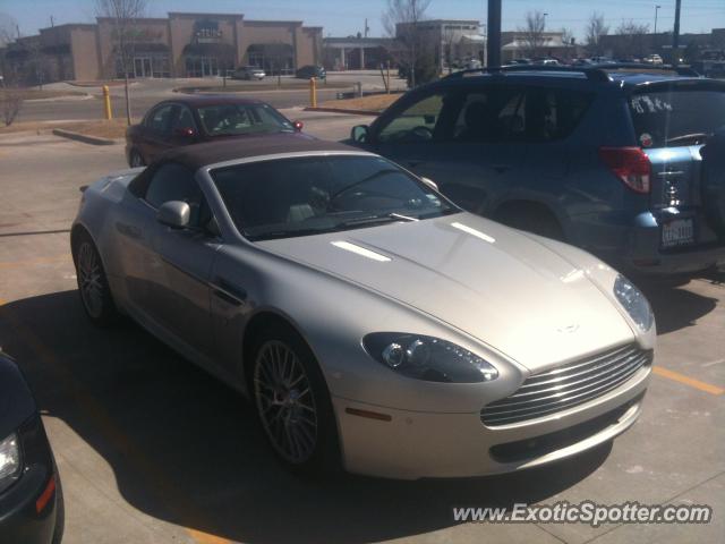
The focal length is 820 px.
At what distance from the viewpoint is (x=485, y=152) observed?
6.57m

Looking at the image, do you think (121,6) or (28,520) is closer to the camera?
(28,520)

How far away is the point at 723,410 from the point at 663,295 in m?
2.33

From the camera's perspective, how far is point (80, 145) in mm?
20500

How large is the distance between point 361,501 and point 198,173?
2.24 m

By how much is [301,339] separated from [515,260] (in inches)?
51.8

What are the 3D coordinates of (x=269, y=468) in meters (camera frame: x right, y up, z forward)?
(-0.45, -0.95, 3.97)

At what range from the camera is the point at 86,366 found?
5344 millimetres

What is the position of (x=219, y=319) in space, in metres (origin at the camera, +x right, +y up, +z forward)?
(-0.75, -0.24, 4.27)

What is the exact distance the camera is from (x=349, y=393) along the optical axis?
3.37 m

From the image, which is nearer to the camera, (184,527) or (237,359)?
(184,527)

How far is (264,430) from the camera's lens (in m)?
4.03

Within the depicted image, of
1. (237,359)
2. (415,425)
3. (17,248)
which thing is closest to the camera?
(415,425)

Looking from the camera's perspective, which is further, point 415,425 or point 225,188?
point 225,188

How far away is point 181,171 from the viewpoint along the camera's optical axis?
204 inches

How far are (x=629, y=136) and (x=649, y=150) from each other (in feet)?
0.55

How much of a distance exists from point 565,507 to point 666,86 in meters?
3.52

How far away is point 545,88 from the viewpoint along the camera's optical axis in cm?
630

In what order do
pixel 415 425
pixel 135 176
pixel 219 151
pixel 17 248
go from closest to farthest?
pixel 415 425 → pixel 219 151 → pixel 135 176 → pixel 17 248

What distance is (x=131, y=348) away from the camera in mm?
5660

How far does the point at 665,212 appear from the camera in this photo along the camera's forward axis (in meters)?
5.59

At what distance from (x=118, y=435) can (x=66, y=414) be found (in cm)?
47

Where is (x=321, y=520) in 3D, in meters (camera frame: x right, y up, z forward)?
(-0.18, -1.07, 3.51)
